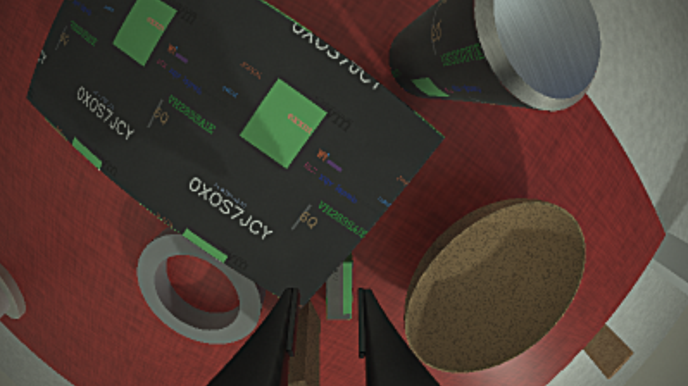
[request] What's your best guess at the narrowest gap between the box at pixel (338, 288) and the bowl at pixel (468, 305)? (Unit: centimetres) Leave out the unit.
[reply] 4.0
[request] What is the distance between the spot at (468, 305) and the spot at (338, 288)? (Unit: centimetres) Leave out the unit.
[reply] 12.9
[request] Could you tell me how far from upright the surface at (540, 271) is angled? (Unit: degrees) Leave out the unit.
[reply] 43
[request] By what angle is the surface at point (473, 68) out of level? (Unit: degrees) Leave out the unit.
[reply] 90
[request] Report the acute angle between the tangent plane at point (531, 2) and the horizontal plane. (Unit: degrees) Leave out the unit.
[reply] 0
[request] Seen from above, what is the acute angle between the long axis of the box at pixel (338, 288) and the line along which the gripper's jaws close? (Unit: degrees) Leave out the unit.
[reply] 89
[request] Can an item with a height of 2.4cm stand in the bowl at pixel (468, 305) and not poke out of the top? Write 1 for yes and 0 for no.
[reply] 1
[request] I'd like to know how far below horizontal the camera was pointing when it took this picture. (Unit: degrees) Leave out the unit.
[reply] 72
